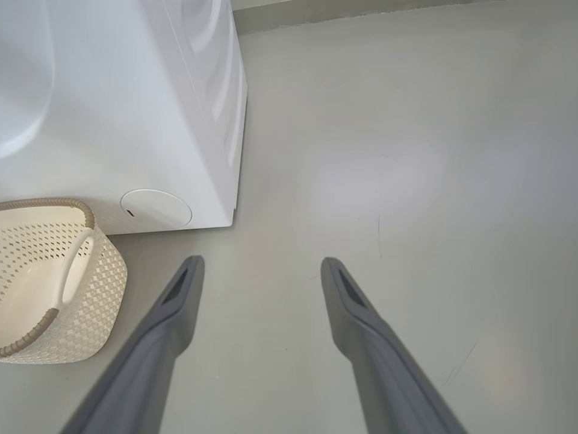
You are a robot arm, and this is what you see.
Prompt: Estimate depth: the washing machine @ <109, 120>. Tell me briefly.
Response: 30.5 cm.

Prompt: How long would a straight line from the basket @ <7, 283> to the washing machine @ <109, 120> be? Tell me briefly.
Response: About 42.0 cm, straight-line.

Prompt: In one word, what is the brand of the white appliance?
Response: Unknown.

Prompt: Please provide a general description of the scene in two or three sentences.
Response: The photo looks down on a smooth grey floor, with part of a white appliance, apparently a washing machine, at the upper left. A cream-coloured perforated basket with a brown rim stands in front of it. Two grey gripper fingers extend into view from the bottom edge, and nothing is held between them.

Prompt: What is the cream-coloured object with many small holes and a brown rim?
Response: It is a basket.

